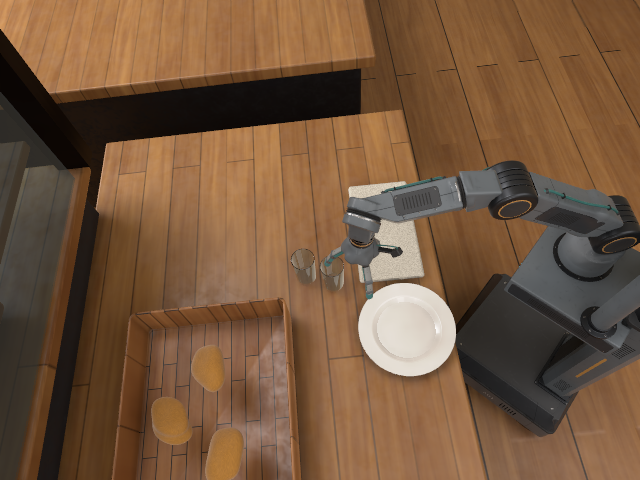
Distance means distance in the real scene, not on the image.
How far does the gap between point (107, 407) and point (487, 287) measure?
1.58 m

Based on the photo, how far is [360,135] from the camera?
1.79 meters

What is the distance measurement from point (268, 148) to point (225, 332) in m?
0.71

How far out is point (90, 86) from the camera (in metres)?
1.93

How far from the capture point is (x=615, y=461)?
198.8 centimetres

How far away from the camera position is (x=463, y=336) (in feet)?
6.62

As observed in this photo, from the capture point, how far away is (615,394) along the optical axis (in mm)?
2110

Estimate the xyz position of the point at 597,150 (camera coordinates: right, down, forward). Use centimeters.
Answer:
(155.6, -50.2, 273.1)

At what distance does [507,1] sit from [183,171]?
2.80m

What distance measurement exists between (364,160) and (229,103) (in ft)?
2.43

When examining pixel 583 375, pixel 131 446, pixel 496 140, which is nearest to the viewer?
pixel 131 446

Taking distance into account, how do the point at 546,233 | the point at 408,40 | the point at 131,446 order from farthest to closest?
the point at 408,40
the point at 546,233
the point at 131,446

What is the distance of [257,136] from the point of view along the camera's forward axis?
71.80 inches

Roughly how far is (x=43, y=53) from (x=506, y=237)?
90.71 inches

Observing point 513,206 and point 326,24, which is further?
point 326,24

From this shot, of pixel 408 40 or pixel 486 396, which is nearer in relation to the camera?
pixel 486 396

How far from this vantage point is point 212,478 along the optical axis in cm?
110.7

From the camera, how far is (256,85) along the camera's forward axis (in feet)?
6.71

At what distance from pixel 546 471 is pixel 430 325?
107.6 cm

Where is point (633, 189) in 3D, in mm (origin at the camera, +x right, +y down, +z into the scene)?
(1671, -269, 2595)

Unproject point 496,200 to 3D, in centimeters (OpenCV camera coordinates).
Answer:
(36.6, -8.2, 100.9)

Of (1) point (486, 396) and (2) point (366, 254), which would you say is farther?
(1) point (486, 396)

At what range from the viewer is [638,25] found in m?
3.18
